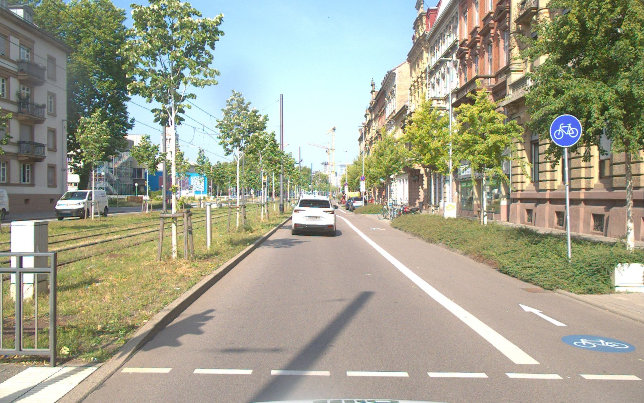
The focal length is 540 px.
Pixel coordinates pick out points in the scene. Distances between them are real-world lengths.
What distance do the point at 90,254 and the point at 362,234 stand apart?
1191cm

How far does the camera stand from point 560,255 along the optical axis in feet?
37.4

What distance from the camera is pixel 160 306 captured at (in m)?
6.88

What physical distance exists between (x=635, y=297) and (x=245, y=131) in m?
15.8

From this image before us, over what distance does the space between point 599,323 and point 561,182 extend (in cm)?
1928

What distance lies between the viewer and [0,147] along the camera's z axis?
2132cm

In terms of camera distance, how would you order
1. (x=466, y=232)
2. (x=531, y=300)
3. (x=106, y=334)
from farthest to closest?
(x=466, y=232) → (x=531, y=300) → (x=106, y=334)

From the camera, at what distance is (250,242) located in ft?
53.0

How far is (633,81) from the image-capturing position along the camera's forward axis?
10.1 m

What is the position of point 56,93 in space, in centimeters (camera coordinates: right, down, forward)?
(-2547, -936, 5095)

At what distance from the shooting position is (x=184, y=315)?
6.85 m

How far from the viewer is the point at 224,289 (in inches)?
350

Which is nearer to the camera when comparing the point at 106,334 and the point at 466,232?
the point at 106,334

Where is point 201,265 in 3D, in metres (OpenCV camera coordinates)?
(-2.51, 1.27, 10.78)

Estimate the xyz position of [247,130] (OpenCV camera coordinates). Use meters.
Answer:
(-3.24, -2.62, 22.05)

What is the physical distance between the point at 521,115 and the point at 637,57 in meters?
18.3

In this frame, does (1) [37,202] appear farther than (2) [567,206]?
Yes

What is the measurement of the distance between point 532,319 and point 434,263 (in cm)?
609

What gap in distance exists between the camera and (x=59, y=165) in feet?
169

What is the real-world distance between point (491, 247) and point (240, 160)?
10879 mm

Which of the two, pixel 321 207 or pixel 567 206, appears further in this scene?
pixel 567 206

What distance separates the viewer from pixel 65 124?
173 ft

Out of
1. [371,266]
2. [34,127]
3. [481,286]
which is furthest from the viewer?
[34,127]
